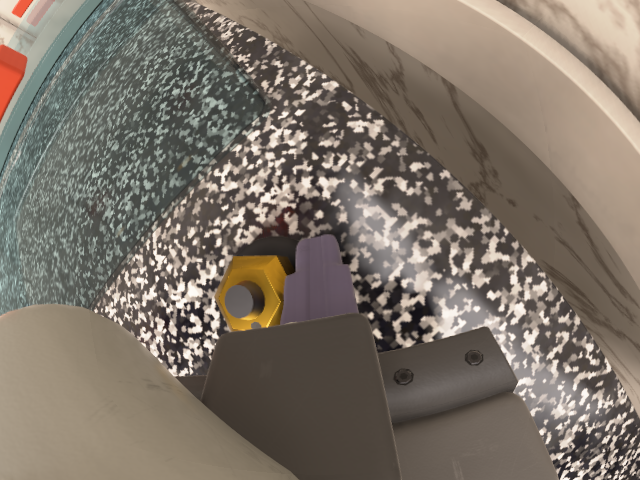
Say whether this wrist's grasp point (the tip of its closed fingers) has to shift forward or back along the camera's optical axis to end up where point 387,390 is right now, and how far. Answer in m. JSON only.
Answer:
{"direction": "back", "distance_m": 0.098}

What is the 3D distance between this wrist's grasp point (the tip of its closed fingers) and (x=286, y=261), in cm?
1.9

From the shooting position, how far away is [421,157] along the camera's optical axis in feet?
0.53

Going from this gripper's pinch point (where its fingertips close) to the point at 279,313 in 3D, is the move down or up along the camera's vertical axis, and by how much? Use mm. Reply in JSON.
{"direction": "down", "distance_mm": 26}

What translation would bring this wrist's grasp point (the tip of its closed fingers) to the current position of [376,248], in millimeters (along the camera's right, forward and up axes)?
(31, 7, 5)

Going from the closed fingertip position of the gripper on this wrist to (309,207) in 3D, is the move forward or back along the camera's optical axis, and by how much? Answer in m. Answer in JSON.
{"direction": "forward", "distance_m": 0.020}

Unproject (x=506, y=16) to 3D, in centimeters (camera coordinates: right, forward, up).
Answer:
(11.7, 12.4, 14.0)

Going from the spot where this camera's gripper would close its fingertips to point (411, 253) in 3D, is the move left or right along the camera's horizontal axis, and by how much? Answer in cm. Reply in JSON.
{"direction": "right", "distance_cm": 5.0}

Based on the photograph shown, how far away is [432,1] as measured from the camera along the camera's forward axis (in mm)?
153

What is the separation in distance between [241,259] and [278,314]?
0.04m

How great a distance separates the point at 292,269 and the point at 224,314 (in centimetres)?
4.4

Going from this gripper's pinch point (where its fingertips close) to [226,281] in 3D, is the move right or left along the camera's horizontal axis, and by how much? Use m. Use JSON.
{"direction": "left", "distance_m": 0.049}

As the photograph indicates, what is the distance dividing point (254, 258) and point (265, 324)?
34 millimetres

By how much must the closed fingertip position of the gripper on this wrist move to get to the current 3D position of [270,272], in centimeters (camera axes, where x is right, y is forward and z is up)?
(-2.5, -1.3, -0.6)

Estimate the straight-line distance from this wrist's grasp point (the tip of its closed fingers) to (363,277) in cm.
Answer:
2.7

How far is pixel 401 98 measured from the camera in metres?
0.41

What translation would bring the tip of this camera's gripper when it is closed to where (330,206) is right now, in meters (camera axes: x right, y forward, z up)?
(0.005, 0.016, 0.030)

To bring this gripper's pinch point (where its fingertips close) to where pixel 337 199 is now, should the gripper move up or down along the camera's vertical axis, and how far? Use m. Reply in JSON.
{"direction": "up", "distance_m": 0.034}

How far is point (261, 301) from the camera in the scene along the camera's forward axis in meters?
0.14

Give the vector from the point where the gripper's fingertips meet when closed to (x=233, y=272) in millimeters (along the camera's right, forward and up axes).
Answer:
(-45, -10, -7)
